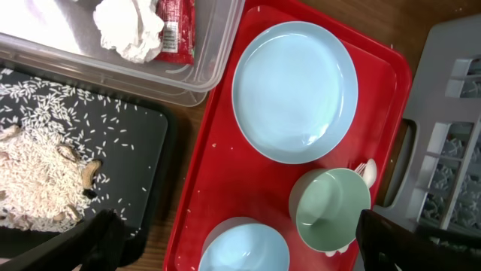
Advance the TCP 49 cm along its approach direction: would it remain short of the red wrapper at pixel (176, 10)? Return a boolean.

False

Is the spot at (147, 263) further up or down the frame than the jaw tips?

Down

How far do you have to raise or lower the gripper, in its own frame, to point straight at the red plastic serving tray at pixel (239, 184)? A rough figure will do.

13 cm down

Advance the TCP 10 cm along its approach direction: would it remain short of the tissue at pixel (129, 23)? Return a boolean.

True

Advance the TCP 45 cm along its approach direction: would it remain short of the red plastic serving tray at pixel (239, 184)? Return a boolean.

False

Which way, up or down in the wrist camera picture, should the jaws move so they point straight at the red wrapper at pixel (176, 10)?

Up

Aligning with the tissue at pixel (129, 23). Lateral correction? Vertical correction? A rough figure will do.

12 cm to the left, 7 cm up

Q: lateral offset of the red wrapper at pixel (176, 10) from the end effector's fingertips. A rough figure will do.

7 cm to the left

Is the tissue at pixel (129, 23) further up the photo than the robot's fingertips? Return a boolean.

True

